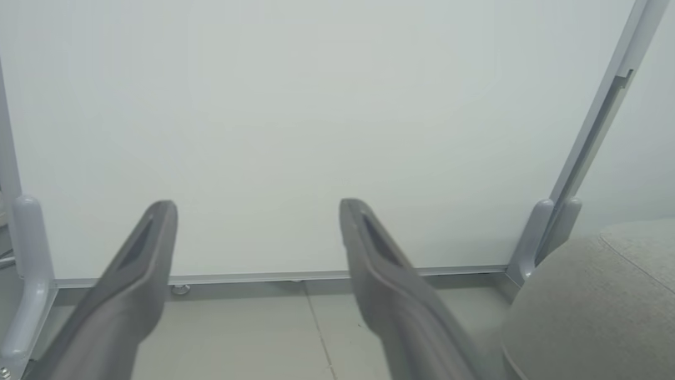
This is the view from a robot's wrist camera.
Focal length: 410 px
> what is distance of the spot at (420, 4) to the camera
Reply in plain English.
Along the camera's viewing axis, the spot at (420, 4) is 62.4cm out.
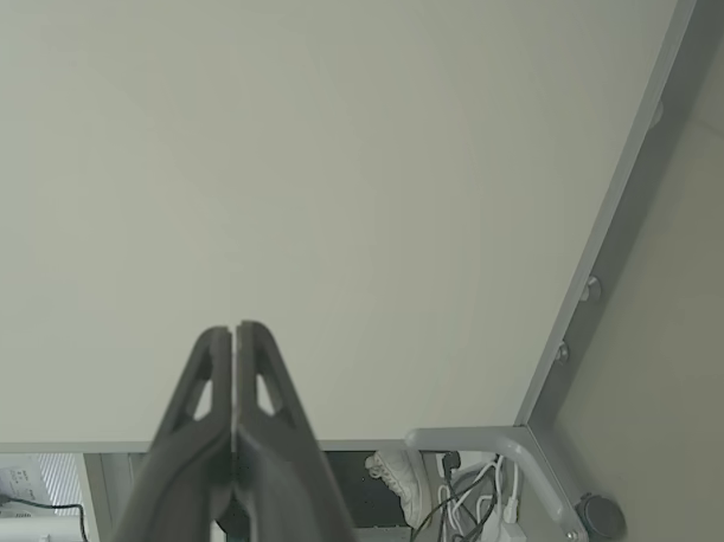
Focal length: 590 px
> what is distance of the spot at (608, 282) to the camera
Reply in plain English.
Along the camera's viewing axis, the spot at (608, 282) is 91.7cm out.
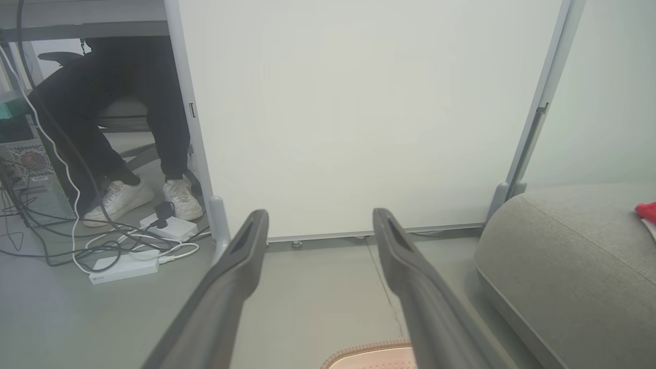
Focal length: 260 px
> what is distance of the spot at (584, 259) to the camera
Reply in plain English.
Along the camera's viewing axis, the spot at (584, 259) is 44.4cm out.
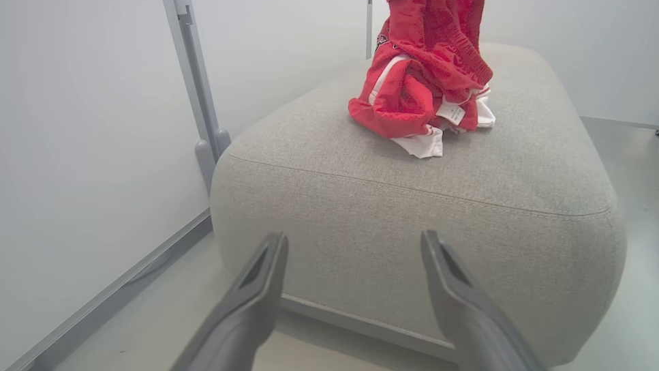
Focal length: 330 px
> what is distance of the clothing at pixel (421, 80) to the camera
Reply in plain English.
Along the camera's viewing axis, the clothing at pixel (421, 80) is 40.1cm out.
